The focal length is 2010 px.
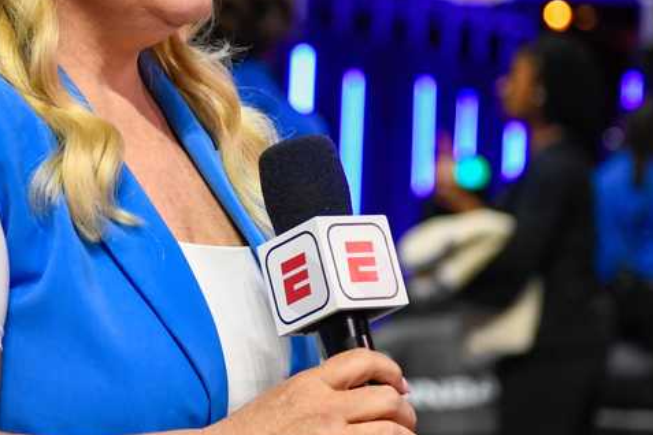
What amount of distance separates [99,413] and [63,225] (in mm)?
166

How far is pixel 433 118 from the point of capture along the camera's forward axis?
1291cm

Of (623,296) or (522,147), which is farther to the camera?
(522,147)

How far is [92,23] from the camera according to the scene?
197 centimetres

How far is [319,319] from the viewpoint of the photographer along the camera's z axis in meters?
1.81

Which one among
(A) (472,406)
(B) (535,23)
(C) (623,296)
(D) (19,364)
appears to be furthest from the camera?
(B) (535,23)

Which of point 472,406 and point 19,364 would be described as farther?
point 472,406

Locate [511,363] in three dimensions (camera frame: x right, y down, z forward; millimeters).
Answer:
(521, 411, 5743)

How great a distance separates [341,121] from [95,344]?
11141 millimetres

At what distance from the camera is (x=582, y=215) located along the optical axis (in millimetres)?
5740

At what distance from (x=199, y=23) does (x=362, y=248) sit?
1.33ft

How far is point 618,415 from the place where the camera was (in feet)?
23.2

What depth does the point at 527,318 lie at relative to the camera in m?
5.71

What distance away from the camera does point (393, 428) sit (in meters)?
1.72

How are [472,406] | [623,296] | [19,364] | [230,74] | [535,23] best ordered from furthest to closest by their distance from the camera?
[535,23], [623,296], [472,406], [230,74], [19,364]

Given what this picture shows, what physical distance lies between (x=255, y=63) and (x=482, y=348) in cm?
158

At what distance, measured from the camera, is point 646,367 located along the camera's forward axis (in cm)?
754

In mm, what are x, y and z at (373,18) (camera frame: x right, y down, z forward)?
(291, -1242, 12516)

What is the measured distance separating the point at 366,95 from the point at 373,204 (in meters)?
0.84

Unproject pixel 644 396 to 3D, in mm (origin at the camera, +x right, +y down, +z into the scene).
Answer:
(1127, 633, 7253)

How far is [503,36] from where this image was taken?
1254cm

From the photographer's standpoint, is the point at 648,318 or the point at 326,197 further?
the point at 648,318

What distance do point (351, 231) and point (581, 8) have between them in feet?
35.2
